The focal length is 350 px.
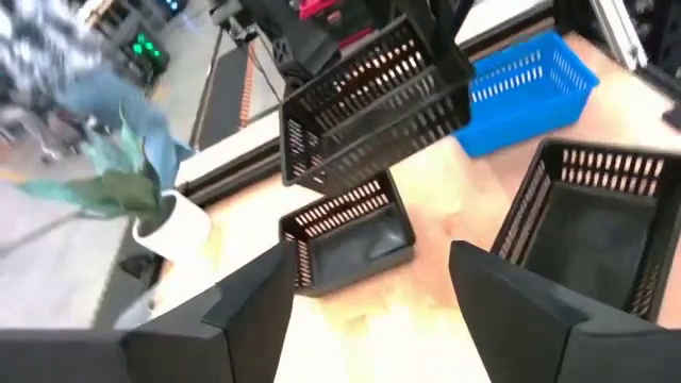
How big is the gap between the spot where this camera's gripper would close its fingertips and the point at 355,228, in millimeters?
339

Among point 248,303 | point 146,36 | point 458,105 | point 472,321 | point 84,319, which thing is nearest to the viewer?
point 248,303

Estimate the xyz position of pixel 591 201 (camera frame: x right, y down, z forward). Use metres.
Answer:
(0.245, 0.006, 0.337)

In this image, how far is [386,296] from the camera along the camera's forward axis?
1.245 feet

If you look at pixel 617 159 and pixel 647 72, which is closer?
pixel 617 159

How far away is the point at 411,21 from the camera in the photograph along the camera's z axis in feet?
0.848

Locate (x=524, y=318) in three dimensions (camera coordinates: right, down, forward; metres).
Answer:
(0.037, 0.025, 0.069)

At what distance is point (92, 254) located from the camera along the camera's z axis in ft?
8.375

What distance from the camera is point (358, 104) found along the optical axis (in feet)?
1.119

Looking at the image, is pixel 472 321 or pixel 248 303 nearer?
pixel 248 303

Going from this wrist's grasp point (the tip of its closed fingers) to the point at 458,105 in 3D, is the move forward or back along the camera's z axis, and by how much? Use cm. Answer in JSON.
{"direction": "forward", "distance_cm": 13.4}

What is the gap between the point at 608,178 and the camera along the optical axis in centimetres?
32.4

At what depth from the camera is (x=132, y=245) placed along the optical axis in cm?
59.7

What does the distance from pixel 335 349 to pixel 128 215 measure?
0.364 metres

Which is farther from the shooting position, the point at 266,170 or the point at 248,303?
the point at 266,170

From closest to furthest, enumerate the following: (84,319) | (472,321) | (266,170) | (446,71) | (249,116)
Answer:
(472,321) < (446,71) < (266,170) < (84,319) < (249,116)

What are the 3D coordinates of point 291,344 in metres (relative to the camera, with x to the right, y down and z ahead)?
(-0.061, 0.173, 0.399)

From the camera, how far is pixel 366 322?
373 millimetres

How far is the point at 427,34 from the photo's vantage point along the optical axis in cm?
26.6

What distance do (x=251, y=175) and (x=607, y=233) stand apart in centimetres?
50.1

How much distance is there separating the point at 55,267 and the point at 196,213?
117.07 inches

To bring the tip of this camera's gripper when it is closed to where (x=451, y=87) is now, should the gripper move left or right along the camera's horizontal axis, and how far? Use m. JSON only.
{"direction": "right", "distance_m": 0.064}

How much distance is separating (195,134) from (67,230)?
1431mm

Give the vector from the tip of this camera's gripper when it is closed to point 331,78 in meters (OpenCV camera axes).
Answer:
(-0.021, -0.130, 0.215)

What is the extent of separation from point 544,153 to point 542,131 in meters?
0.075

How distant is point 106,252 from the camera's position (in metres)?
2.466

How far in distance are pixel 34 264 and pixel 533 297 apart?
392.4cm
